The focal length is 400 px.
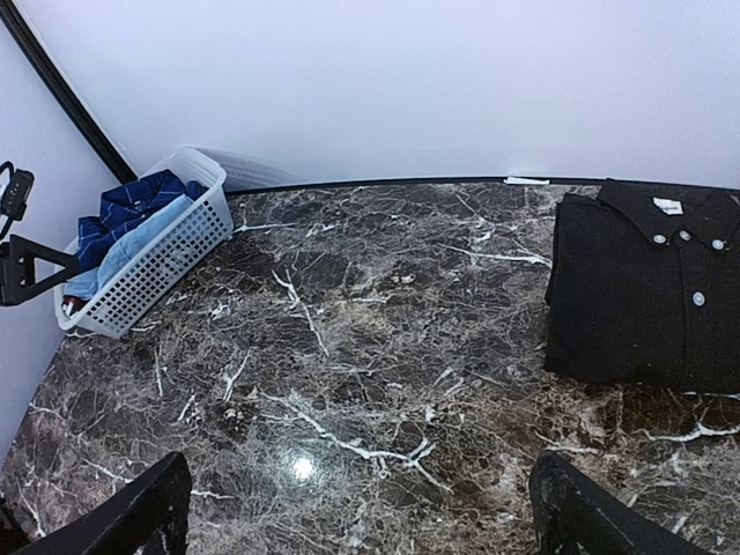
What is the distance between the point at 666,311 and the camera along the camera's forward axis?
25.9 centimetres

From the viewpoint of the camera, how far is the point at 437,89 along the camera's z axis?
1.523 ft

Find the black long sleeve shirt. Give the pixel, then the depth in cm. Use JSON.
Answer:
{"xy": [648, 289], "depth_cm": 27.7}

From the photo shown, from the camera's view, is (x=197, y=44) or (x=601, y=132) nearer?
(x=601, y=132)

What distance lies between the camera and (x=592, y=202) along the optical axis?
36.0 centimetres

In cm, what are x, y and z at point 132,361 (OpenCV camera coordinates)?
(-34.3, 12.5, 52.2)

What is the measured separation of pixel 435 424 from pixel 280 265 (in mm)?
308

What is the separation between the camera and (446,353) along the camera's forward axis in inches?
15.15

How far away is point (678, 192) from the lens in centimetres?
33.5

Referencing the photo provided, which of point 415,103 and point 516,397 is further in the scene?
point 415,103

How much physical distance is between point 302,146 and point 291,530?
21.16 inches

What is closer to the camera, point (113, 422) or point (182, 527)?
point (182, 527)

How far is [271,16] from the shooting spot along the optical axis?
0.433 metres

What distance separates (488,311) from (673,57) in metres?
0.381

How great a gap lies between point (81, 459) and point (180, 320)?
0.876ft

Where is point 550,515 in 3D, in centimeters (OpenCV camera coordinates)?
(4.8, 6.0, 8.0)

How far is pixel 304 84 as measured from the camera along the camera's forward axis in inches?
20.19

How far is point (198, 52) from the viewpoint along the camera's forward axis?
19.80 inches
